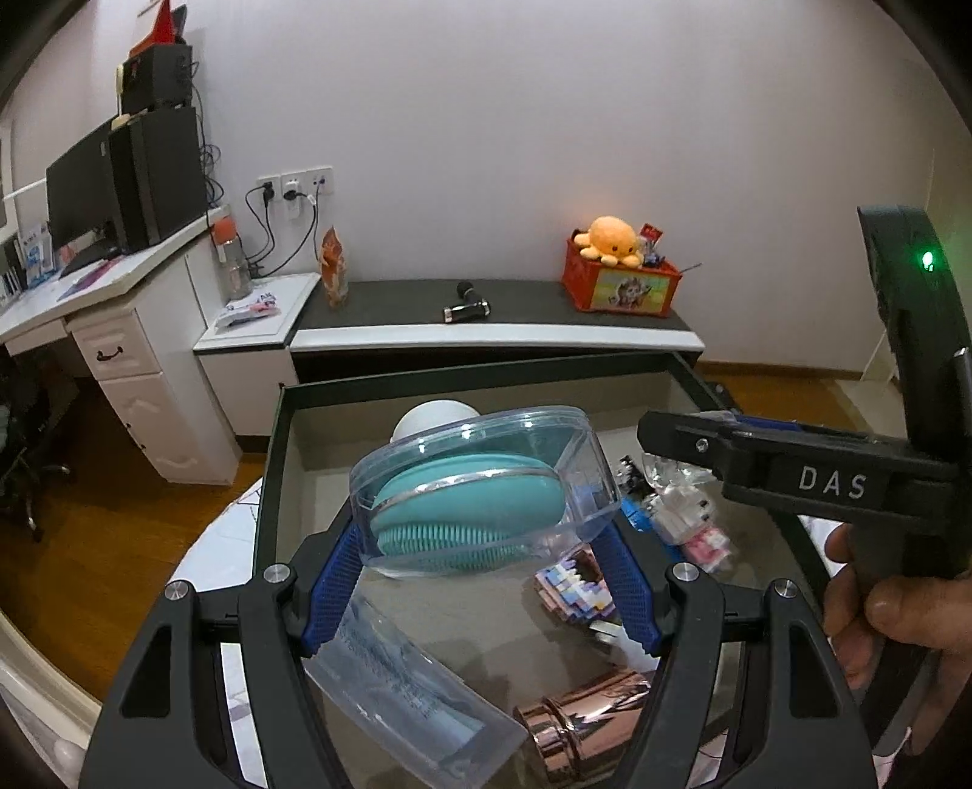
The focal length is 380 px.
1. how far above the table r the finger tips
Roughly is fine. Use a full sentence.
The tool tip's height over the table is 8 cm.
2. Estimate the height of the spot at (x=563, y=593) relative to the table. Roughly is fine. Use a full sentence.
Relative to the table, the height of the spot at (x=563, y=593) is 2 cm.
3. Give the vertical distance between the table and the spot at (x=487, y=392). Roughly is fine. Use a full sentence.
The spot at (x=487, y=392) is 4 cm above the table.
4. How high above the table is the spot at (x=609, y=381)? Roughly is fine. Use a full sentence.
Measured up from the table, the spot at (x=609, y=381) is at 3 cm.
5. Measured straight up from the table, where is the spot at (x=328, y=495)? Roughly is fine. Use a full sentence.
The spot at (x=328, y=495) is 0 cm above the table.
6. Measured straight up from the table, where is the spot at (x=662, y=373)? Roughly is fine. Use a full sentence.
Relative to the table, the height of the spot at (x=662, y=373) is 4 cm.
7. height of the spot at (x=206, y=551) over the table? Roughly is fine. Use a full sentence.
Relative to the table, the height of the spot at (x=206, y=551) is 0 cm.
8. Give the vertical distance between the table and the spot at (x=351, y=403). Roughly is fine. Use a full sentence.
Relative to the table, the height of the spot at (x=351, y=403) is 4 cm.
